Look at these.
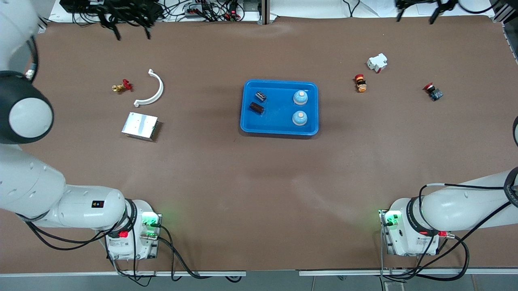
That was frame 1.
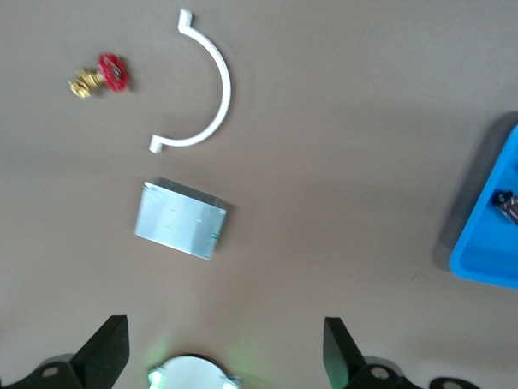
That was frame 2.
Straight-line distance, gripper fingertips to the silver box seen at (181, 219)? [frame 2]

approx 37.8 cm

